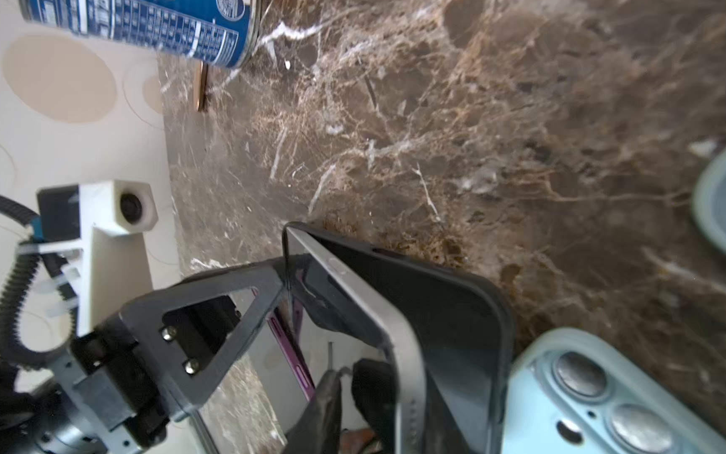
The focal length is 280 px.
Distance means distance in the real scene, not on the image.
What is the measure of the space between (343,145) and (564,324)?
124 millimetres

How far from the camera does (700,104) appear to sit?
62mm

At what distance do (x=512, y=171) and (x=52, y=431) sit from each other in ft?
0.874

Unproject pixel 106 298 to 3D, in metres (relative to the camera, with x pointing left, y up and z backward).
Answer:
(0.150, -0.039, -0.173)

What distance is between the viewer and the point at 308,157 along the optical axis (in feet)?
0.590

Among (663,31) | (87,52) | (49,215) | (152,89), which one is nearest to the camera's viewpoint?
(663,31)

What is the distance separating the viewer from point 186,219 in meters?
0.415

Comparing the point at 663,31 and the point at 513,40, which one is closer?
the point at 663,31

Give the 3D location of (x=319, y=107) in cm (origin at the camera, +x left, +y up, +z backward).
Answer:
(2.5, 6.6, -16.5)

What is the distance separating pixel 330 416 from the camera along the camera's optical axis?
77mm

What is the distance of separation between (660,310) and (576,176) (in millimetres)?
40

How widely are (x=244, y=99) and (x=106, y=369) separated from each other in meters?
0.187

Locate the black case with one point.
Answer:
[461, 322]

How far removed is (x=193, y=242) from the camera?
0.403 m

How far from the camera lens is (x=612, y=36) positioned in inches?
2.83

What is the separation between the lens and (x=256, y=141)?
0.749ft

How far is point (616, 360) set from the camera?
77 millimetres

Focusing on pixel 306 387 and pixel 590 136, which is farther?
pixel 306 387
